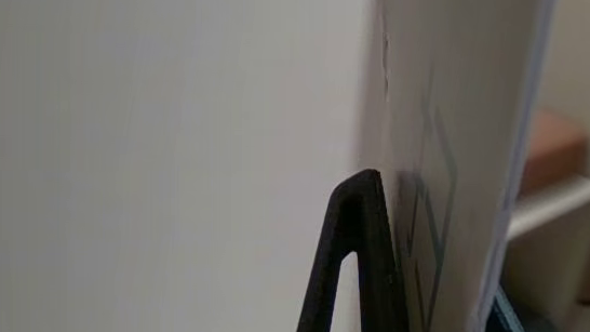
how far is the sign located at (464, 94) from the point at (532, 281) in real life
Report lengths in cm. approx. 138.9 centimeters
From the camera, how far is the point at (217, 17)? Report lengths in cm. approx. 46.3 centimeters
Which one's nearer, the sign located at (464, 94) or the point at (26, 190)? the sign located at (464, 94)
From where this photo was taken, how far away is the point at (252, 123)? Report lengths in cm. approx. 52.0 centimeters
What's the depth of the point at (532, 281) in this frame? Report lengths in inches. approx. 53.9 inches
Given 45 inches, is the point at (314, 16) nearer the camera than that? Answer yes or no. yes
